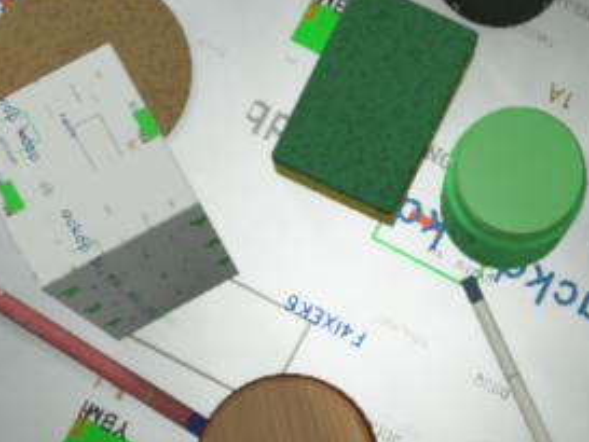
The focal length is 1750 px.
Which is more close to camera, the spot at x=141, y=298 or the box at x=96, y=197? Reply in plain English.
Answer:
When the spot at x=141, y=298 and the box at x=96, y=197 are compared by distance to the camera, the closer is the box at x=96, y=197.
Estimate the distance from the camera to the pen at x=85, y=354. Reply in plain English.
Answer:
The estimated depth of the pen at x=85, y=354 from the camera is 860 mm.
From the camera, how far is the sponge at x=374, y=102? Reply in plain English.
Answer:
From the viewpoint of this photo, the sponge at x=374, y=102 is 846 mm away.
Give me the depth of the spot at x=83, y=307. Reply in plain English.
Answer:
The estimated depth of the spot at x=83, y=307 from the camera is 745 mm.
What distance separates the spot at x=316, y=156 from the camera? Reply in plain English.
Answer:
The spot at x=316, y=156 is at a depth of 843 mm.
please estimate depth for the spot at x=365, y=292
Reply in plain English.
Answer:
Measured from the camera, the spot at x=365, y=292 is 870 mm away.
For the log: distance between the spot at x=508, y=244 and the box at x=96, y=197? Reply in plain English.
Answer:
Going straight from the spot at x=508, y=244 to the box at x=96, y=197 covers 209 mm.
